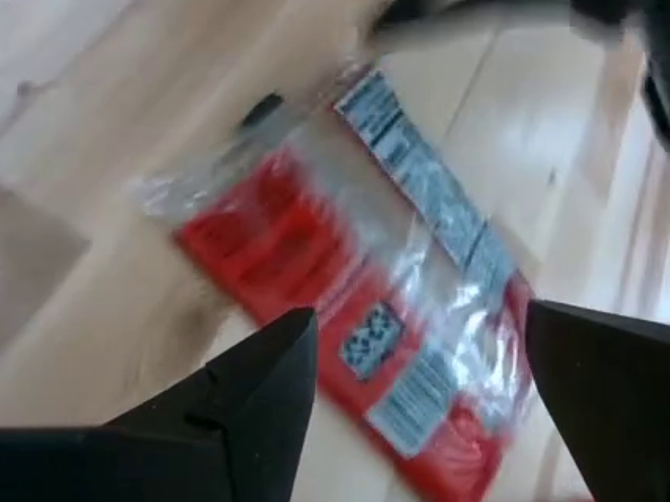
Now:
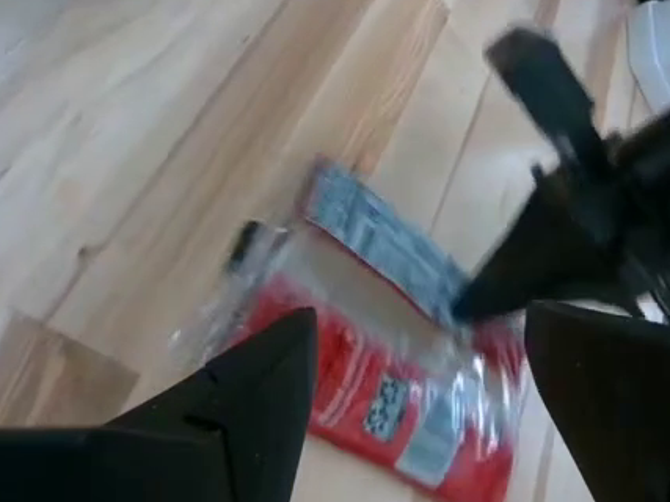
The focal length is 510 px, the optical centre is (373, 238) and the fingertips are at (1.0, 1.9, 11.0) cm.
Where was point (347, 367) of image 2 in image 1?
[338, 276]
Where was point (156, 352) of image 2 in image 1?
[117, 217]
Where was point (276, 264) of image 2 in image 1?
[287, 139]
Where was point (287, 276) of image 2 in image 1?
[294, 153]
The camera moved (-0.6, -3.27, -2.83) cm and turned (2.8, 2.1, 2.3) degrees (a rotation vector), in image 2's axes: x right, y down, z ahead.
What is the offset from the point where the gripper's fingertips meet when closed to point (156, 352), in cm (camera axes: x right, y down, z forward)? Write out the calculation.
In image 1: (117, 217)
Lens distortion: small
Corrected for the turn = (117, 217) rotated by (-2.8, -2.1, -2.3) degrees = (93, 253)
Disparity in y = 253 - 352 = -99 px
Pixels from centre = 253 - 238 = 15 px
Depth = (focal length * move down - pixels from centre * move ahead) / disparity = (510 * (-3.27) - 15 * (-2.83)) / (-99) = (-1667.7 - (-42.45)) / (-99) = -1625.25 / (-99) = 16.4 cm
Right of the camera = (x - centre x) * depth / focal length = (156 - 373) * 16.4 / 510 = -7.0 cm
Down from the camera = (y - centre y) * depth / focal length = (352 - 238) * 16.4 / 510 = 3.7 cm
Offset = (right, down, depth) - fingertips = (-7.0, 3.7, 16.4) - (1.0, 1.9, 11.0) = (-8.0, 1.8, 5.4) cm
Is that point where the fingertips would close? no
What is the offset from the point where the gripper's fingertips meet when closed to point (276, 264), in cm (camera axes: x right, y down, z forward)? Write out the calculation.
In image 1: (287, 139)
Lens distortion: small
Corrected for the turn = (287, 139) rotated by (-2.8, -2.1, -2.3) degrees = (265, 168)
Disparity in y = 168 - 264 = -96 px
Pixels from centre = 168 - 238 = -70 px
Depth = (focal length * move down - pixels from centre * move ahead) / disparity = (510 * (-3.27) - (-70) * (-2.83)) / (-96) = (-1667.7 - 198.1) / (-96) = -1865.8 / (-96) = 19.4 cm
Right of the camera = (x - centre x) * depth / focal length = (276 - 373) * 19.4 / 510 = -3.7 cm
Down from the camera = (y - centre y) * depth / focal length = (264 - 238) * 19.4 / 510 = 1.0 cm
Offset = (right, down, depth) - fingertips = (-3.7, 1.0, 19.4) - (1.0, 1.9, 11.0) = (-4.7, -0.9, 8.4) cm
Is that point where the fingertips would close? no
